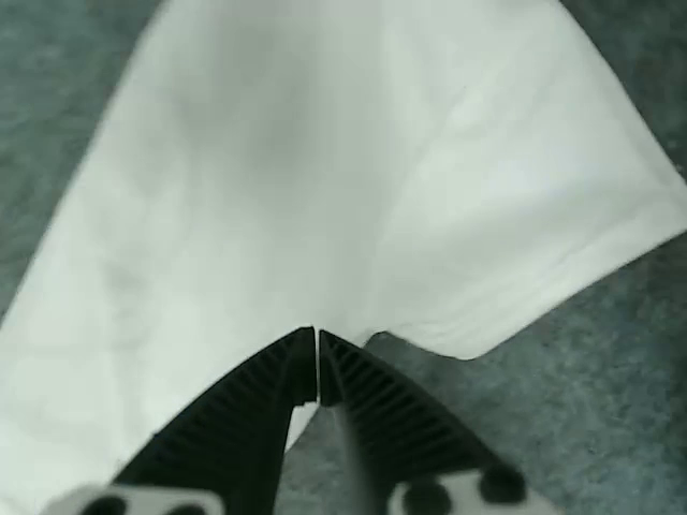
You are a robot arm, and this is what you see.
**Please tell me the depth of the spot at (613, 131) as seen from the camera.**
19.1cm

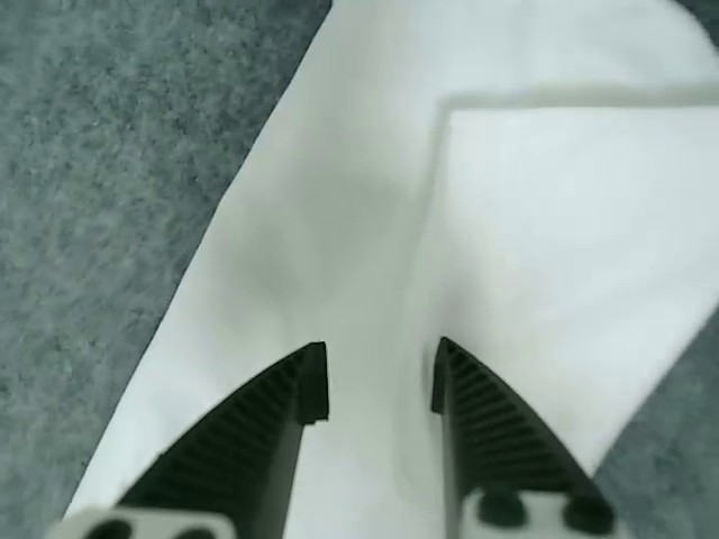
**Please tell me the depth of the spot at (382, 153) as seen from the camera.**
15.8cm

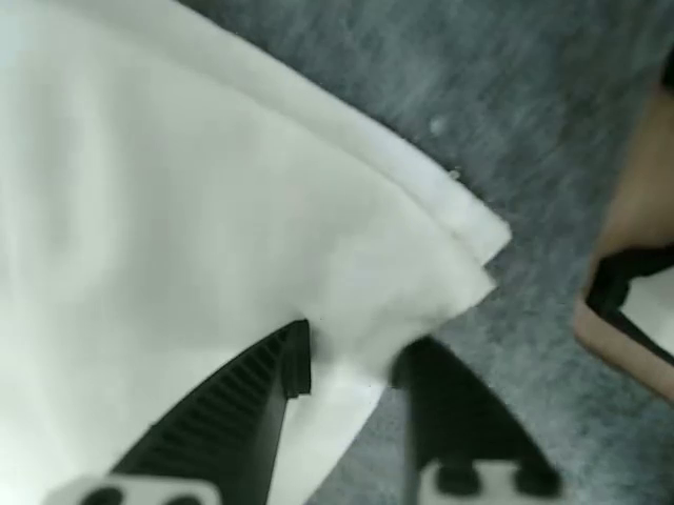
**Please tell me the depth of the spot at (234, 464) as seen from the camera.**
8.3cm

